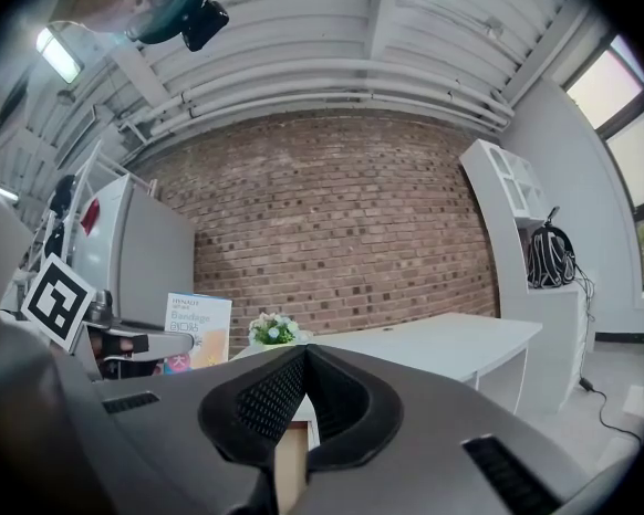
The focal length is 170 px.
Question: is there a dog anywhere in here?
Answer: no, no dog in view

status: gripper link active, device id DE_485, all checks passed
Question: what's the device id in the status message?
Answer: the device id is DE_485.

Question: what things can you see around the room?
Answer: flowers, a bandage box, a white table, shelves, a bag, a square marker, ceiling pipes

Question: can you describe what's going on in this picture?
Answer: it's a wide fisheye view of a room with a brick wall at the back and white pipes running along the ceiling. a dark gripper fills the bottom of the frame, with a white table, some flowers and a bandage box just beyond it. there's a white shelf unit with a black and white bag on the right, and a second gripper-like device with a square black and white marker on the left.

Question: Who's closer to the camera, the box located at <197, 329> or pixel <258, 210>?
Answer: The box located at <197, 329>.

